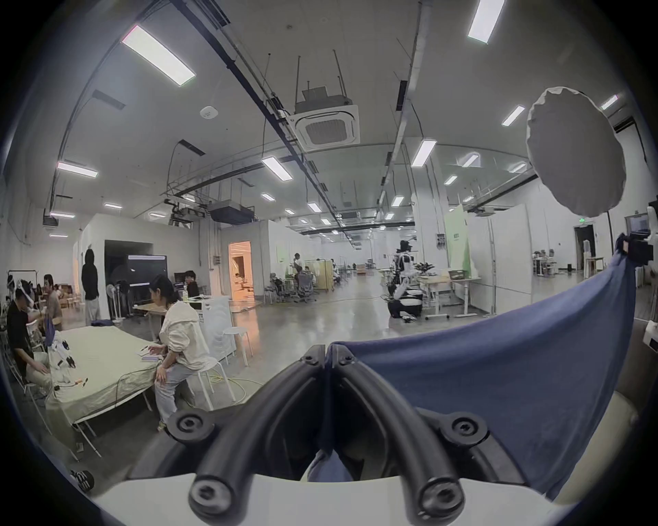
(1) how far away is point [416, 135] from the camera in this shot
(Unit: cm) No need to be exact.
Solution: I'd say 520 cm.
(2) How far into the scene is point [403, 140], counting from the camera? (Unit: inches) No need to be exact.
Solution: Around 218 in.
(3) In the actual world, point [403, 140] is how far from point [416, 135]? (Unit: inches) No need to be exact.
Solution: My estimate is 19 in.
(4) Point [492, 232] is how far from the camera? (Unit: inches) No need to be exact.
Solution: 102 in, roughly.
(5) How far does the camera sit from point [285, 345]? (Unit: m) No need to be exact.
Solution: Close to 2.91 m.
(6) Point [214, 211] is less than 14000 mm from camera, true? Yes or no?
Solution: yes
